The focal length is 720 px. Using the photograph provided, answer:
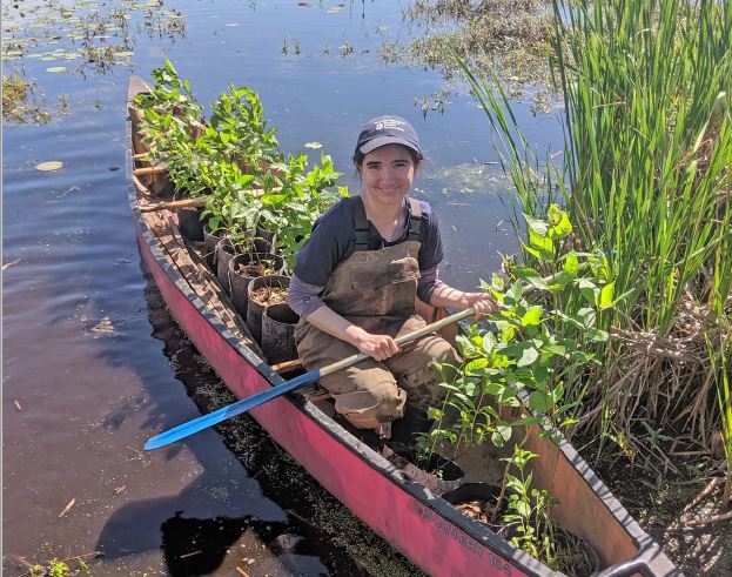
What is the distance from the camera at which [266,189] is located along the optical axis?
16.0 ft

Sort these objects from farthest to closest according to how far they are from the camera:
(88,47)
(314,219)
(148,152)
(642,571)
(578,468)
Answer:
1. (88,47)
2. (148,152)
3. (314,219)
4. (578,468)
5. (642,571)

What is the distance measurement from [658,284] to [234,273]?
2544 millimetres

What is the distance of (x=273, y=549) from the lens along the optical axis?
12.0ft

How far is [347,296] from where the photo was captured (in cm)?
355

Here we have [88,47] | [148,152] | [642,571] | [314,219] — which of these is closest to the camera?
[642,571]

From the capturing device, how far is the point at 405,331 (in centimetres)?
372

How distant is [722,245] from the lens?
131 inches

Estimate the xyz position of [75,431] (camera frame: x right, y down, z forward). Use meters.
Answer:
(-1.82, 0.90, 4.51)

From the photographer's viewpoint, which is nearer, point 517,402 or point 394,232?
point 517,402

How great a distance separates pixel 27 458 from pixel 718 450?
152 inches

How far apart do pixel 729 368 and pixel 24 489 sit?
3851 mm

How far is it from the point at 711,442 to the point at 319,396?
2.02 metres

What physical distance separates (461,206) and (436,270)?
3499mm

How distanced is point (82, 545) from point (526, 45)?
32.2ft

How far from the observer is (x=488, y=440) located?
3.56 meters

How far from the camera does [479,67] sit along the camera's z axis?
1009 cm

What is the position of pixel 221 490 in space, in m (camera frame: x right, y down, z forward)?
(-0.82, 1.14, 4.05)

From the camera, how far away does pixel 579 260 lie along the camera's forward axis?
363cm

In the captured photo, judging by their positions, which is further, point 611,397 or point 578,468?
point 611,397

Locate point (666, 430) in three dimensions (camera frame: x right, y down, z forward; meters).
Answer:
(1.63, 0.77, 3.89)

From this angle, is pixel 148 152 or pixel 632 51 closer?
pixel 632 51

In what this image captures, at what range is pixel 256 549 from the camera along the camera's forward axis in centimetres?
367
